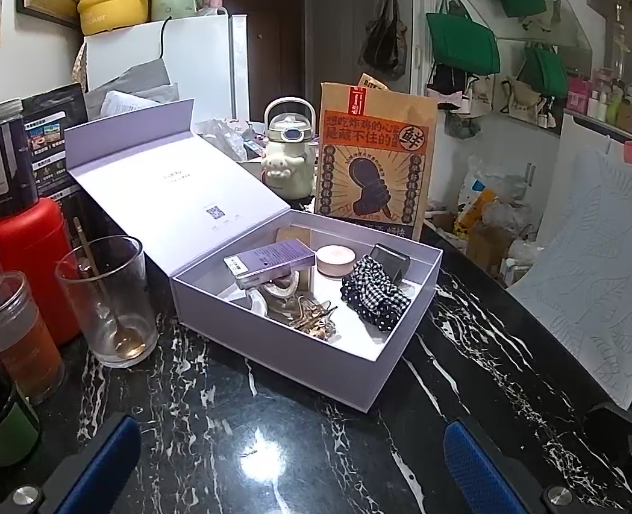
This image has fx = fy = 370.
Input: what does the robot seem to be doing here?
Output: it looks like it's sorting small items into or out of an open box on the counter.
Input: Could you check which is nearer to the camera, the purple flat case at <270, 261> or the brown printed bag at <373, 167>?
Output: the purple flat case
Input: How far away does the red canister at <35, 258> sit from the point where this was shot?
Output: 283mm
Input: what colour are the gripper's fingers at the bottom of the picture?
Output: blue and black
Input: Who's farther from the camera here, the black-and-white scrunchie at <373, 294> or the round pink tin at <334, 259>?
Output: the round pink tin
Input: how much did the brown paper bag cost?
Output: i can't tell its price from a photo.
